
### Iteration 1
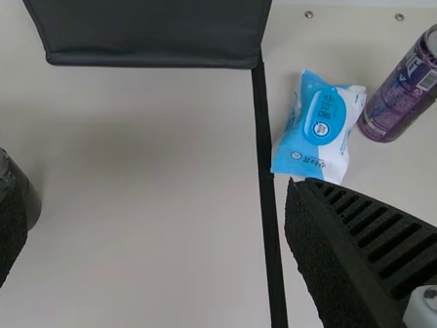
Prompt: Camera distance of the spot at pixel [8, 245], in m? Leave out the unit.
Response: 0.099

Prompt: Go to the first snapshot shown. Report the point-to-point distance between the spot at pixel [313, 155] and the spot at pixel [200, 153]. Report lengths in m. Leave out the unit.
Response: 0.134


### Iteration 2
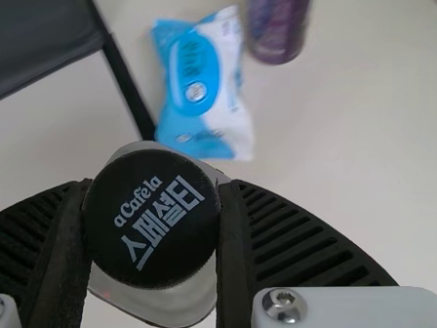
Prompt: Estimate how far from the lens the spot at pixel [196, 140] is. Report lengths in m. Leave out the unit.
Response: 0.333

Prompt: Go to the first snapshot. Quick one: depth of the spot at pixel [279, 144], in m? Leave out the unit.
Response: 0.456


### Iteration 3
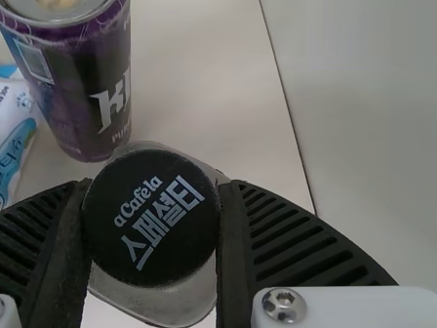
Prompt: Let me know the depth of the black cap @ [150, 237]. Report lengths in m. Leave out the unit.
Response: 0.099

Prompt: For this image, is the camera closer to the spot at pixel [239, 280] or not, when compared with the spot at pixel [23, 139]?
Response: Yes

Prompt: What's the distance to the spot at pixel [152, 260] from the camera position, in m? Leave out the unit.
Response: 0.099


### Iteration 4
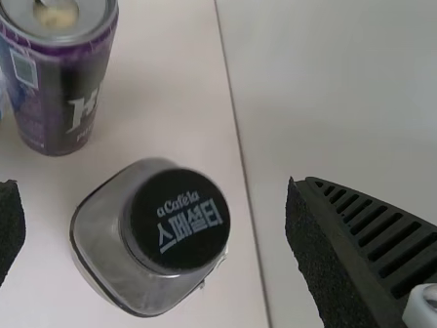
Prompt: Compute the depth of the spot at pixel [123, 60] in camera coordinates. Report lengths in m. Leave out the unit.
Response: 0.332

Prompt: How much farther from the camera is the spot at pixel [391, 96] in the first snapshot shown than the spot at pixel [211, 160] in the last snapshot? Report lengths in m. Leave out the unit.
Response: 0.114

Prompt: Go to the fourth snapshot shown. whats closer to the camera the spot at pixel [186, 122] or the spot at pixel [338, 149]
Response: spot at pixel [338, 149]

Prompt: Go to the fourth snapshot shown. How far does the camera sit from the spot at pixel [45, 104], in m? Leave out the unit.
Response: 0.198

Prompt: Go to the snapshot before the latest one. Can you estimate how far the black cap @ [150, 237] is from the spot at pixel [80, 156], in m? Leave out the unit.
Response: 0.184

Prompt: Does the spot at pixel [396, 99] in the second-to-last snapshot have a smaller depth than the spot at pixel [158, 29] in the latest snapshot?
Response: Yes

